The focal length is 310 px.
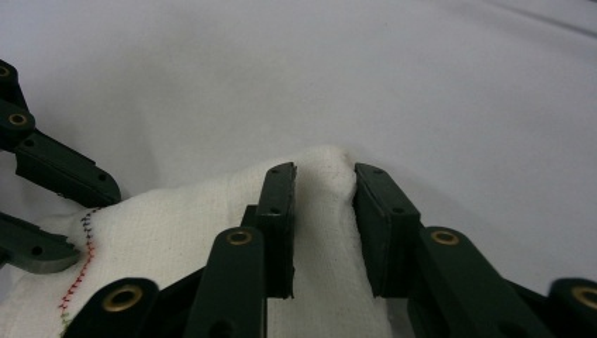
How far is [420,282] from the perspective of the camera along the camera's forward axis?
6.7 centimetres

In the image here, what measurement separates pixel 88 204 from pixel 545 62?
0.204 meters

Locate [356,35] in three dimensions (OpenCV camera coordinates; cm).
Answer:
(3.1, -6.9, 15.9)

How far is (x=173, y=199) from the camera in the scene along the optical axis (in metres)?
0.102

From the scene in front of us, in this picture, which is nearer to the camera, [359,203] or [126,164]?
[359,203]

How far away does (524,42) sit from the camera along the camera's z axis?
0.438 ft

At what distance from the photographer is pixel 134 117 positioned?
16.8 cm

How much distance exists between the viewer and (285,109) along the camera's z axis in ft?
0.480

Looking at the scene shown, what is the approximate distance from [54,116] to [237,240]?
18.7 centimetres

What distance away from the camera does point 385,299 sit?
78 mm

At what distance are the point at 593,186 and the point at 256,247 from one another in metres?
0.113

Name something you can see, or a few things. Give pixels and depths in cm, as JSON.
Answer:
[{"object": "cloth", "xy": [176, 226], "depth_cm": 9.6}]

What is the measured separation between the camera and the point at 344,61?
0.153 metres

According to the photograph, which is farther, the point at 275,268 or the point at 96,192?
the point at 96,192

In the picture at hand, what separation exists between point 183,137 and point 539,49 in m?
0.166

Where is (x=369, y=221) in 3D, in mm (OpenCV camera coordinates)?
(19, 14, 79)

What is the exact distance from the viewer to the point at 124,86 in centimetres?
18.4

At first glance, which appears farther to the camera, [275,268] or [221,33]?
[221,33]
